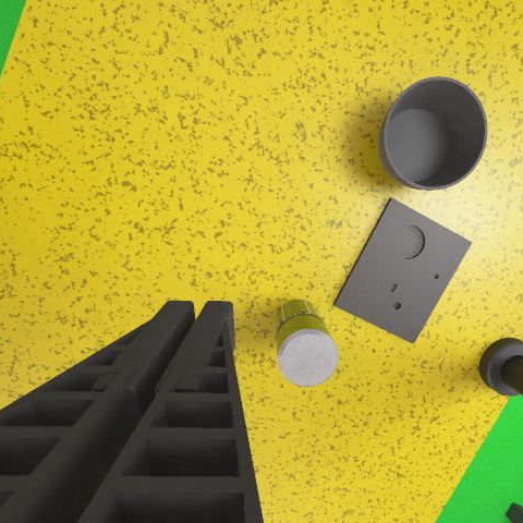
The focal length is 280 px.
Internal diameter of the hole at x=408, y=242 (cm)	5
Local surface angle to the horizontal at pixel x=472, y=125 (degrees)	80
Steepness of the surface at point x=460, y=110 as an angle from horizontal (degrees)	76
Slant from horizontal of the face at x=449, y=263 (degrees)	0
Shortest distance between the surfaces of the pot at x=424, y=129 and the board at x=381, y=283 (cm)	2
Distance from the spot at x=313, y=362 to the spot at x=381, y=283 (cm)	17
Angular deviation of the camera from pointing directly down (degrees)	9
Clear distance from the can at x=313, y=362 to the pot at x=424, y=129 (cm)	20
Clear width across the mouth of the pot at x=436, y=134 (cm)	12
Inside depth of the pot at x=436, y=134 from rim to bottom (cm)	5
